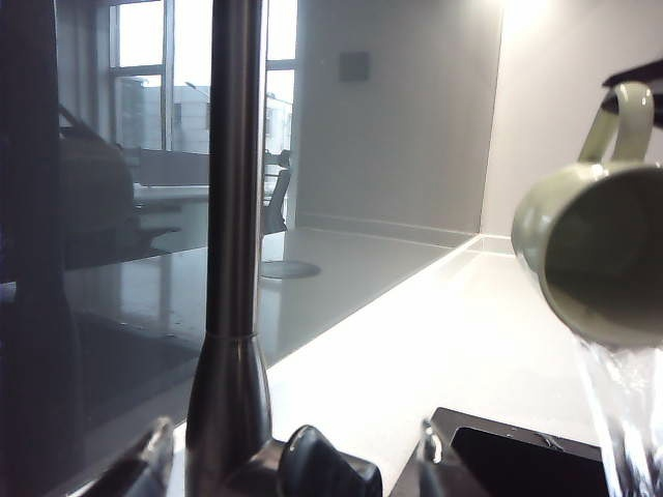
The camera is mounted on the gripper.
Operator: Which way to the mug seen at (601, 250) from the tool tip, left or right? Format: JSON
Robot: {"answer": "right"}
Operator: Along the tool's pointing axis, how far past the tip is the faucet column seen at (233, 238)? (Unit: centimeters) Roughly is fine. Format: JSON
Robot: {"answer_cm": 11}
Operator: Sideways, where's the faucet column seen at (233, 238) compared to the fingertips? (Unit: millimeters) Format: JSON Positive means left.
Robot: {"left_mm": 36}
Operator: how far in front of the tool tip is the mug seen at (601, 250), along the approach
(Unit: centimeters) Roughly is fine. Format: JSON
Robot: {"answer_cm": 19}
